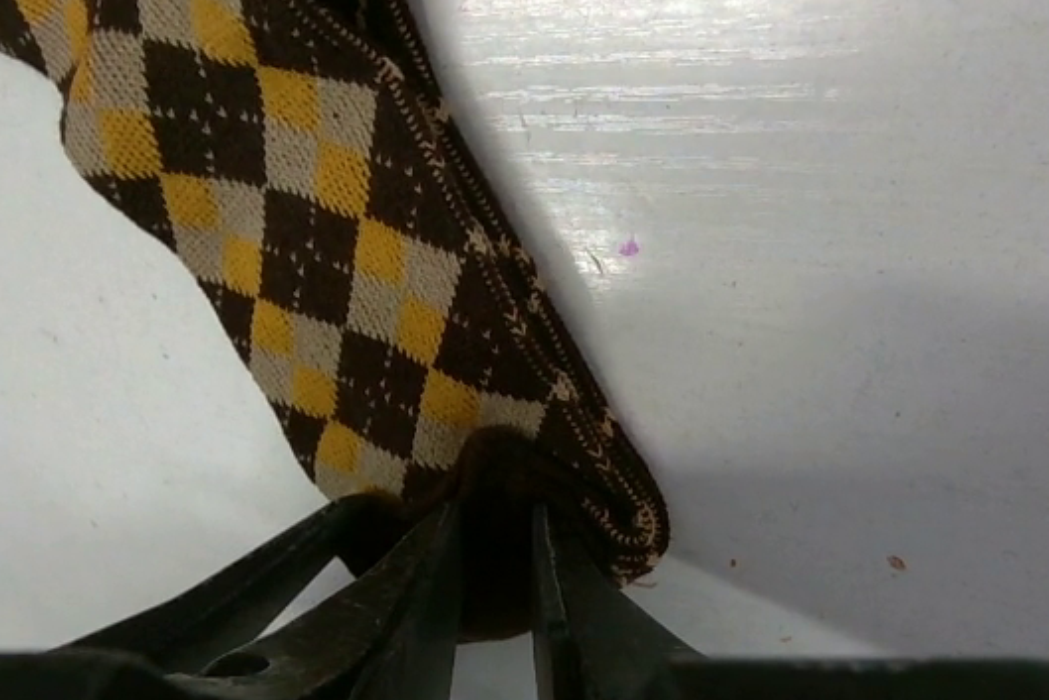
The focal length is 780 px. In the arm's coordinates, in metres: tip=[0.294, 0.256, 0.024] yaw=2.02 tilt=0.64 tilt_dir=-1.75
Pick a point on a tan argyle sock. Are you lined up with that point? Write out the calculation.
Tan argyle sock: at (254, 110)
Spot straight below the gripper: (503, 517)
Error right in the picture ≈ -0.050 m
Error up in the picture ≈ 0.071 m
Picture right, in the arm's axes = (cos(yaw), sin(yaw)) = (cos(2.02), sin(2.02)) = (-0.434, 0.901)
Picture up, in the arm's axes = (-sin(yaw), cos(yaw)) = (-0.901, -0.434)
Move = error right · picture right + error up · picture up = -0.050 · (-0.434, 0.901) + 0.071 · (-0.901, -0.434) = (-0.042, -0.076) m
Goal = tip + move = (0.294, 0.256) + (-0.042, -0.076) = (0.252, 0.180) m
Length of the move = √((-0.042)² + (-0.076)²) = 0.087 m
Lined up (within 0.02 m)? 0.087 ≥ 0.02, so no
